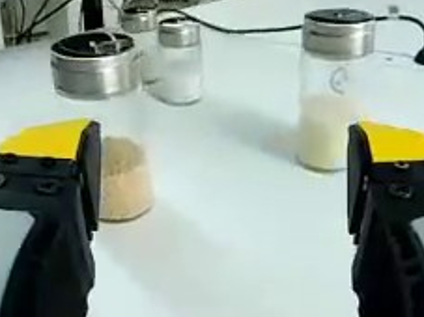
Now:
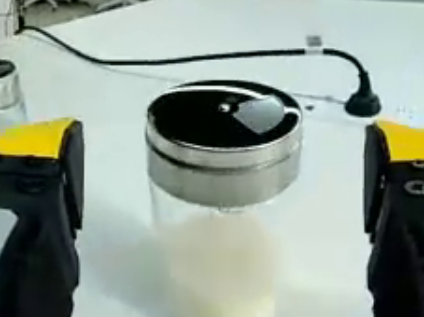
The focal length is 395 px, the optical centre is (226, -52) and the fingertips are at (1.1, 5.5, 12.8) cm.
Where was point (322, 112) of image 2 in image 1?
[398, 63]
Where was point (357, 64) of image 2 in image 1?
out of view
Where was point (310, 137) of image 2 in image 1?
[389, 82]
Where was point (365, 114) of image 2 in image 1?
out of view
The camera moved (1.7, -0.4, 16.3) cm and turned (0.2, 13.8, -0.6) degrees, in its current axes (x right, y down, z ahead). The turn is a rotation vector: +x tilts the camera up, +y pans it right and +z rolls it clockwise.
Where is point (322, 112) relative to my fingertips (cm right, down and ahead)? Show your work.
In image 1: (398, 63)
Lens distortion: large, but it mostly cancels out here
Corrected for the turn = (398, 63) rotated by (-0.2, -13.8, 0.6) degrees = (293, 58)
Disparity in y = 58 - 112 = -54 px
Pixels from centre = 58 - (-52) = 110 px
Depth = (focal length * move down - pixels from centre * move ahead) / disparity = (395 * (-0.4) - 110 * 16.3) / (-54) = (-158 - 1793) / (-54) = -1951 / (-54) = 36.1 cm
Right of the camera ~ 9.5 cm
Down from the camera ~ 16.4 cm
Offset = (right, down, depth) - fingertips = (9.5, 16.4, 36.1) - (1.1, 5.5, 12.8) = (8.4, 10.9, 23.3) cm
Between the fingers? no
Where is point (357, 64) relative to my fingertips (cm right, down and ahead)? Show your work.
In image 1: out of view, so can't triangulate
Estimated depth ~ 35.3 cm
Right of the camera ~ 12.6 cm
Down from the camera ~ 11.2 cm
Offset = (right, down, depth) - fingertips = (12.6, 11.2, 35.3) - (1.1, 5.5, 12.8) = (11.5, 5.7, 22.5) cm
Between the fingers? no
